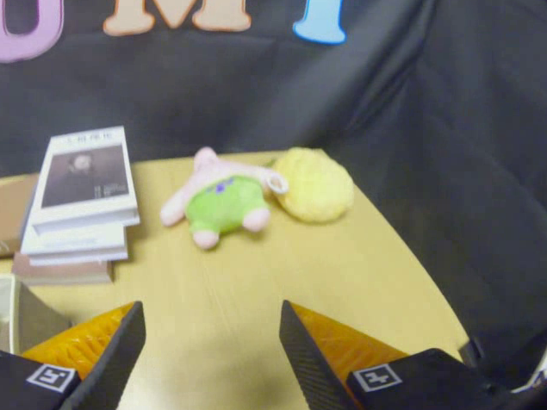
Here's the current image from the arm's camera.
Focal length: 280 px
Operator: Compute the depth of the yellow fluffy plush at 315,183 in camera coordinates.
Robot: The estimated depth of the yellow fluffy plush at 315,183 from the camera is 52.6 centimetres.
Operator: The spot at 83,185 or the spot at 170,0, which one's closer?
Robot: Of the spot at 170,0 and the spot at 83,185, the one in front from the camera's view is the spot at 83,185.
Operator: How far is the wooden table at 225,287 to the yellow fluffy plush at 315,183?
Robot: The wooden table at 225,287 and the yellow fluffy plush at 315,183 sit about 26.7 centimetres from each other.
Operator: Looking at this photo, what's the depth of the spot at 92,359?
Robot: The spot at 92,359 sits 7.4 centimetres from the camera.
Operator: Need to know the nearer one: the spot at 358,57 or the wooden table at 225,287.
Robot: When the spot at 358,57 and the wooden table at 225,287 are compared by distance to the camera, the closer is the wooden table at 225,287.
